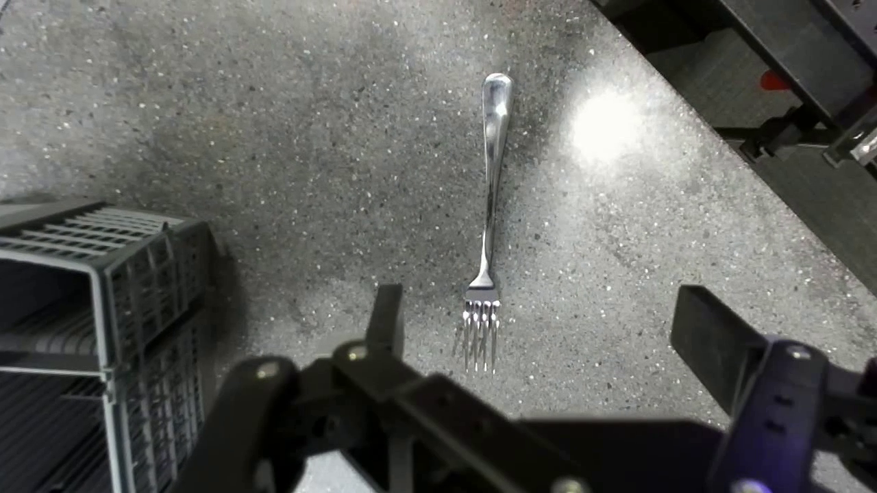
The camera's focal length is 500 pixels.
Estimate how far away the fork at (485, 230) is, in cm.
35.8
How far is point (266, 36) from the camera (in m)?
0.314
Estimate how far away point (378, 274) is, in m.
0.356
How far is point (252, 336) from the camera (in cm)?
36.7
